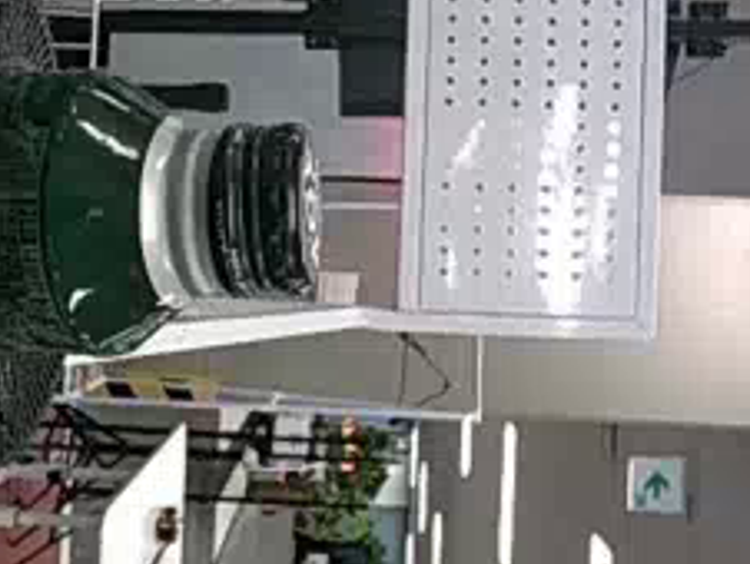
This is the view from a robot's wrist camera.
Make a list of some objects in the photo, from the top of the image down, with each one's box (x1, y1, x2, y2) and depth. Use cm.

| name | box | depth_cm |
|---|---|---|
| black metal pole | [103, 7, 309, 36] | 148.4 |
| black metal pole | [136, 83, 229, 113] | 175.4 |

